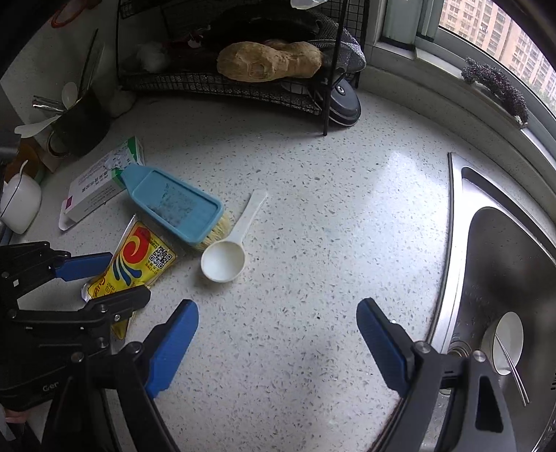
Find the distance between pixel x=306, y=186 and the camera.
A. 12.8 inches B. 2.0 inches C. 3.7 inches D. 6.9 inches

D

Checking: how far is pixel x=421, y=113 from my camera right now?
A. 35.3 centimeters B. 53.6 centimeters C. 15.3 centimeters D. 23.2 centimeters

D

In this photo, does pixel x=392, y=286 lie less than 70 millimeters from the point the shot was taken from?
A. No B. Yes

A

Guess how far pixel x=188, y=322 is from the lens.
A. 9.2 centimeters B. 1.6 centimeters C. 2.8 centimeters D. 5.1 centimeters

A

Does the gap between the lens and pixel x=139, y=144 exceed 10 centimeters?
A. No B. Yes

B

